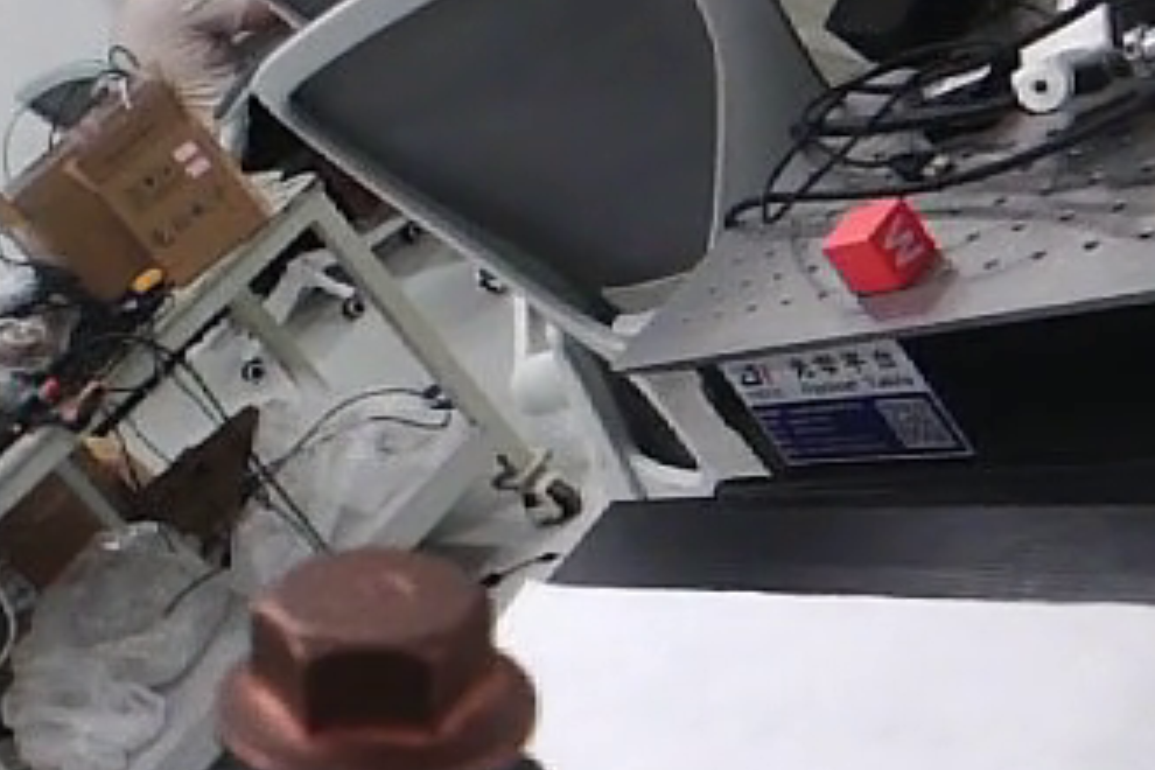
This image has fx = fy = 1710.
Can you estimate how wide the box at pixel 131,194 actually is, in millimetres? 289 mm
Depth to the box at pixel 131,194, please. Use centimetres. 235.6 cm
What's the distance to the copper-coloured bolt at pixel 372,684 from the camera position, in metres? 0.101 m
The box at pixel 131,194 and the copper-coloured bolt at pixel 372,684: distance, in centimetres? 229.7 cm
